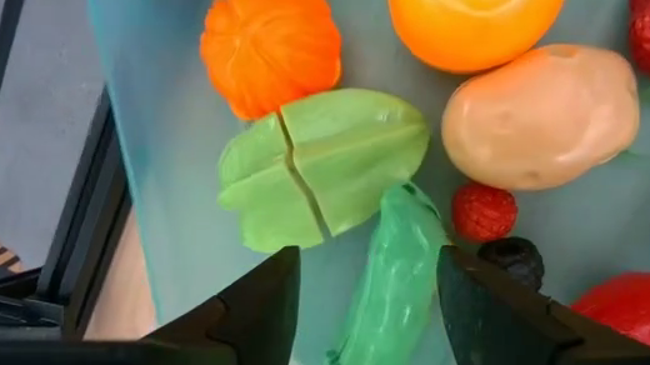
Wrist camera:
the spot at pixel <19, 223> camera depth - 1352 millimeters
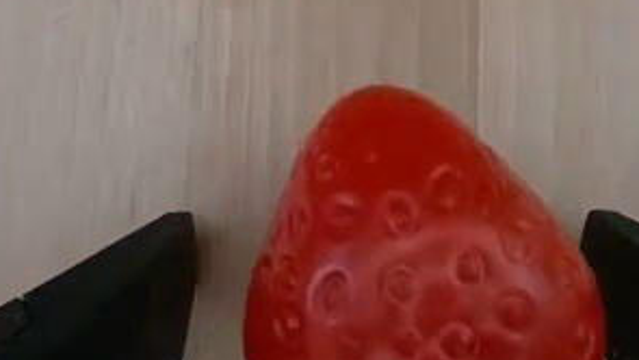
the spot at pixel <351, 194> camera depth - 77 millimeters
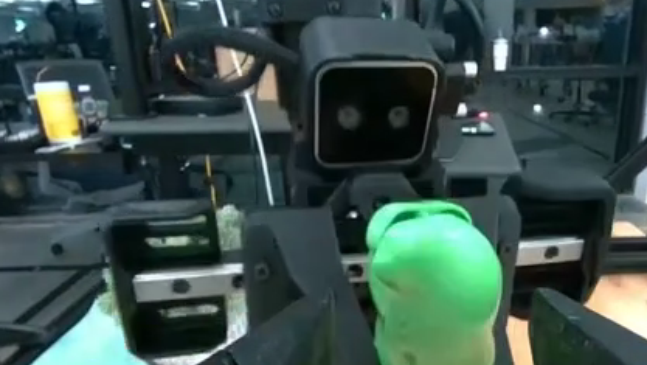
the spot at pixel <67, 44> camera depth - 3515 millimeters
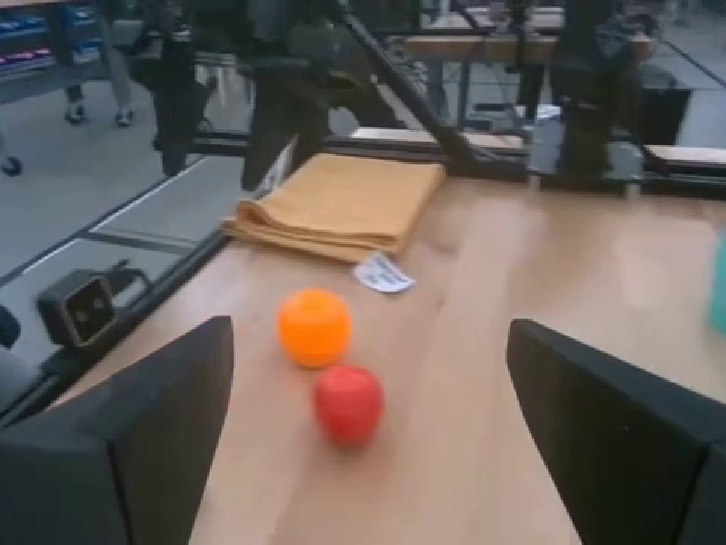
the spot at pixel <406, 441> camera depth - 299 millimeters
